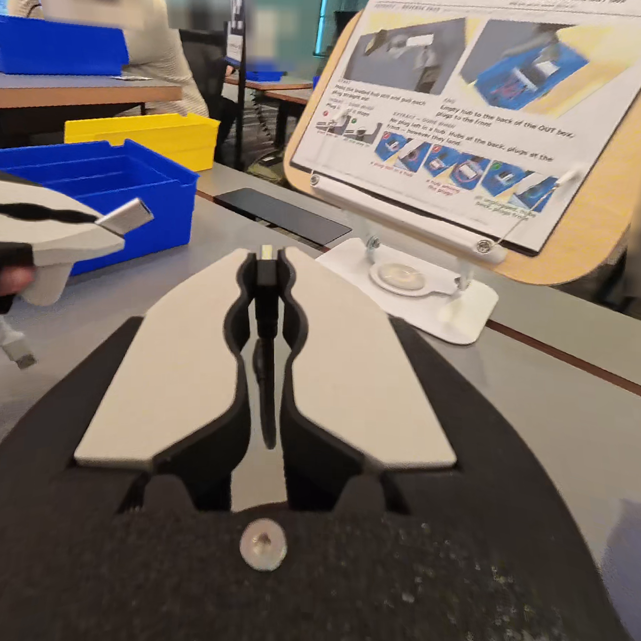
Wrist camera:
Depth reading at the surface at <214, 330>? Roughly is fine. Answer in a sentence.

The range from the camera to the surface at <214, 330> is 9 centimeters.

Depth reading at the surface at <613, 484>? Roughly is fine. Answer in a sentence.

The range from the camera to the surface at <613, 484> is 34 centimeters.

Depth reading at the surface at <220, 158>? Roughly is fine. Answer in a sentence.

The range from the camera to the surface at <220, 158> is 169 centimeters.

Depth reading at the surface at <159, 165>? Roughly is fine. Answer in a sentence.

The range from the camera to the surface at <159, 165> is 52 centimeters.

Depth reading at the surface at <496, 182>? Roughly is fine. Answer in a sentence.

The range from the camera to the surface at <496, 182> is 36 centimeters.

Depth reading at the surface at <229, 465>? Roughly is fine. Answer in a sentence.

The range from the camera to the surface at <229, 465> is 8 centimeters.

